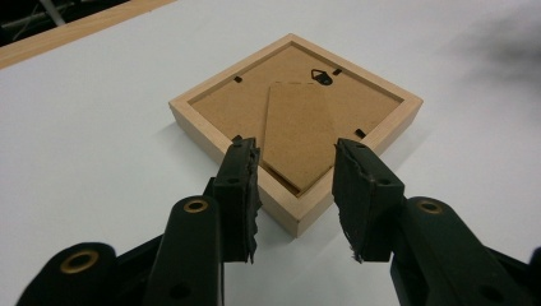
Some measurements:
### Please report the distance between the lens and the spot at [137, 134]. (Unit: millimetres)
The camera is 211mm from the spot at [137, 134].

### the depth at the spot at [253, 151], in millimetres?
It's roughly 100mm from the lens.

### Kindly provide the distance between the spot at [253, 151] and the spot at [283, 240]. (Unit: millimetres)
Somewhere around 78mm.

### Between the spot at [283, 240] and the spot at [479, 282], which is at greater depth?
The spot at [283, 240] is the more distant one.

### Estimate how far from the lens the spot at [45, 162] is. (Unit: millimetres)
Its depth is about 198mm.

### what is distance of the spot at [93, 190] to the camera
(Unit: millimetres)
182mm or so.

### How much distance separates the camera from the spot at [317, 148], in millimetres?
159mm.

